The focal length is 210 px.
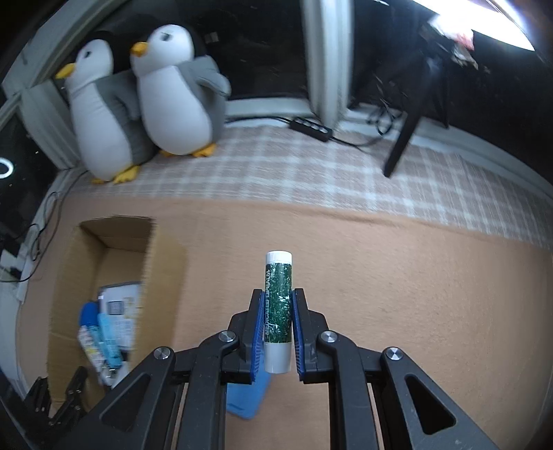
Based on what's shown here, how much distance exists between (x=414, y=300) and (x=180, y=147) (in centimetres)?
34.7

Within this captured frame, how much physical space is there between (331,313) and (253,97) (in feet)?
1.15

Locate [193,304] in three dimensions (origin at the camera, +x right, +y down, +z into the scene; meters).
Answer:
(-0.082, 0.063, 0.191)

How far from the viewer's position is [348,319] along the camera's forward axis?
169 millimetres

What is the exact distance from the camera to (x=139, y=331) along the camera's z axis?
0.12 meters

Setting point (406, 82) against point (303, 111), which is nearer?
point (406, 82)

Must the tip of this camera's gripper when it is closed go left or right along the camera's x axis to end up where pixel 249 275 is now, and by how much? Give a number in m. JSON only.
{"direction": "left", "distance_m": 0.027}

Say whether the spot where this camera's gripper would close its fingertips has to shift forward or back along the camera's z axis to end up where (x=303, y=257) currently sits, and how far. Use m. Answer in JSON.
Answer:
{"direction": "forward", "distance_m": 0.071}

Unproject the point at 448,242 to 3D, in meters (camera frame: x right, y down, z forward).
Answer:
(0.190, 0.003, 0.183)

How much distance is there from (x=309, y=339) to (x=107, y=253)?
0.29 meters

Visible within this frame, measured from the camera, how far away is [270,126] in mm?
300

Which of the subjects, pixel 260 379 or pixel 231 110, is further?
pixel 231 110

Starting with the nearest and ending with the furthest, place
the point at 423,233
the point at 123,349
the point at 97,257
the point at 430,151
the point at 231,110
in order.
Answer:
the point at 123,349
the point at 423,233
the point at 97,257
the point at 430,151
the point at 231,110

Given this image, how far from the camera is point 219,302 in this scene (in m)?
0.19

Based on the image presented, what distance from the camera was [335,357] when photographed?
6.4cm

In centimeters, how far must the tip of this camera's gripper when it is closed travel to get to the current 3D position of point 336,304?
7.2

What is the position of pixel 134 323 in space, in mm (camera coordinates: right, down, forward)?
(-104, 61, 121)

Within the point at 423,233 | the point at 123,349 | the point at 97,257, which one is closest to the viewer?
the point at 123,349

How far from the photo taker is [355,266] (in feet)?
0.62

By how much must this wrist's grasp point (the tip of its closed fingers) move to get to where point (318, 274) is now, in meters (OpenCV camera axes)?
(0.036, -0.005, 0.061)

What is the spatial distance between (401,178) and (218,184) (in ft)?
0.77

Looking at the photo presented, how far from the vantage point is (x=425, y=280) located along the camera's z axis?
17.1 centimetres

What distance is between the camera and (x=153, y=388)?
0.04 m

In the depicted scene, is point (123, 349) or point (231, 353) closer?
point (231, 353)

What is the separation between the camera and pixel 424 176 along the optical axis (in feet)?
0.75

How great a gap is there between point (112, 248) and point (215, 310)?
183mm

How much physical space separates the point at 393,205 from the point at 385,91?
14.5 cm
